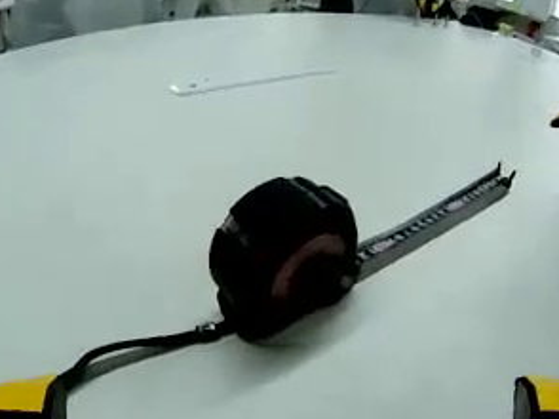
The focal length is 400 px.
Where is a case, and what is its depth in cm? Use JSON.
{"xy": [282, 256], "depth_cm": 19.6}
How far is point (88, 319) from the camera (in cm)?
22.6
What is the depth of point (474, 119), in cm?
60.8
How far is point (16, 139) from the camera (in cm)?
41.1
